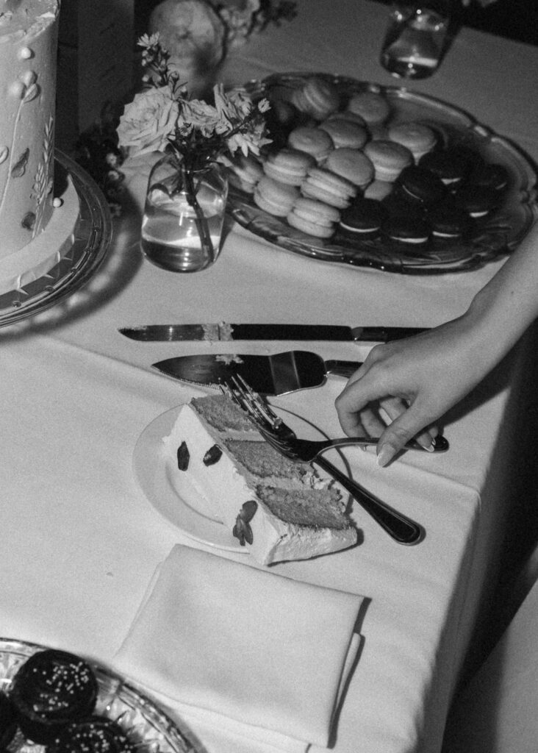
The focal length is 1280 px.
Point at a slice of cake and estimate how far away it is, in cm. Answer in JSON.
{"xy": [256, 484], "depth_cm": 93.3}
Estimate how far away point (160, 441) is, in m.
0.984
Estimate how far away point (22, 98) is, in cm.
92.4
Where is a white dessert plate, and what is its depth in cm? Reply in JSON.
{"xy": [182, 490], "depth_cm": 96.1}
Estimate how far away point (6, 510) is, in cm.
93.5
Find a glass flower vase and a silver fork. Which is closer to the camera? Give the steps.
Glass flower vase: at (184, 215), depth ≈ 116.9 cm
Silver fork: at (293, 451), depth ≈ 98.4 cm
Comparison: 98.4 < 116.9
Answer: silver fork
